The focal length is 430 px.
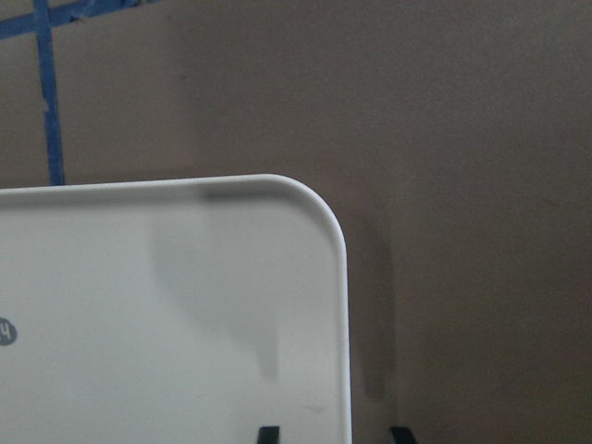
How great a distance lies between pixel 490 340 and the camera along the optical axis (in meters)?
0.17

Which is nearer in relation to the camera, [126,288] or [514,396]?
[514,396]

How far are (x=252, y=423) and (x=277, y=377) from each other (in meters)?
0.03

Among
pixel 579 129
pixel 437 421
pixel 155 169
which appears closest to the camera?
pixel 579 129

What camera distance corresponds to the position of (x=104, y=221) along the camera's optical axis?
219mm

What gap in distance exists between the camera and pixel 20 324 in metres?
0.24

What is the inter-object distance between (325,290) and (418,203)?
0.178 feet

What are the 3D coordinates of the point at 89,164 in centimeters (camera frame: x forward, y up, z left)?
(22.3, 2.9, 10.8)

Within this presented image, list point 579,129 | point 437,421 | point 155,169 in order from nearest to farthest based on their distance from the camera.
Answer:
point 579,129 < point 437,421 < point 155,169

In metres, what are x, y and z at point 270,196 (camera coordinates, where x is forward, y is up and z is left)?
(0.189, 0.011, 0.012)

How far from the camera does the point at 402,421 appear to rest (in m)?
0.18

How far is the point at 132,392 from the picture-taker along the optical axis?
22.0cm

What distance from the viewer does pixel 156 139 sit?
21.0cm

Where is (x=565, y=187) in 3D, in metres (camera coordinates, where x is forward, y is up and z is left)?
(0.161, 0.013, -0.101)

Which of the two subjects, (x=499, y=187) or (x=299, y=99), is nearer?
(x=499, y=187)

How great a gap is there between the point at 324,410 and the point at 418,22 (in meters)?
0.17

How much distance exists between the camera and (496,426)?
6.79 inches

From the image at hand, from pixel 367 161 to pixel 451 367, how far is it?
0.303ft

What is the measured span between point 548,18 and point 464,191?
70mm

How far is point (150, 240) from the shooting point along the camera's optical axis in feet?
0.69

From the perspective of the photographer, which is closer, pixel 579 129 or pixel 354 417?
pixel 579 129

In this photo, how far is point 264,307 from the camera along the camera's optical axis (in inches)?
7.72

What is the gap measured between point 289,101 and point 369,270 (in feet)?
0.27
